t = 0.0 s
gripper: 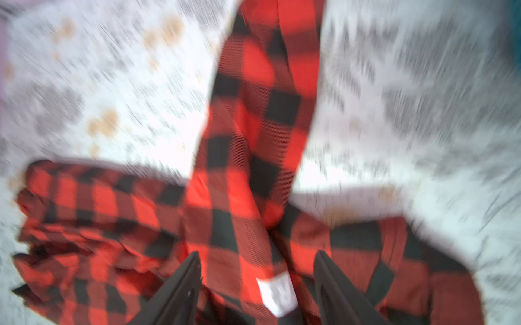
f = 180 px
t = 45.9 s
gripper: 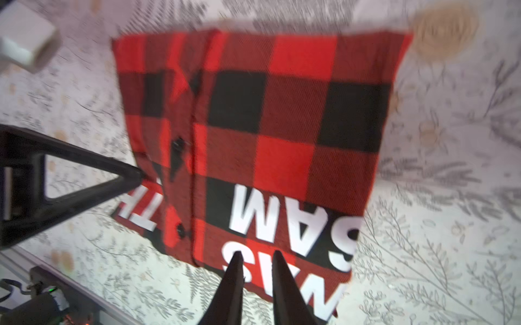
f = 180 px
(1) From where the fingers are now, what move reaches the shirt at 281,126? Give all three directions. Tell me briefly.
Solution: To get to the shirt at 281,126: 1.9 centimetres right, 4.8 centimetres up and 6.4 centimetres forward.
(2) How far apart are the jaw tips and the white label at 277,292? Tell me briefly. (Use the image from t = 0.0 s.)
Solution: That's about 9.5 centimetres.
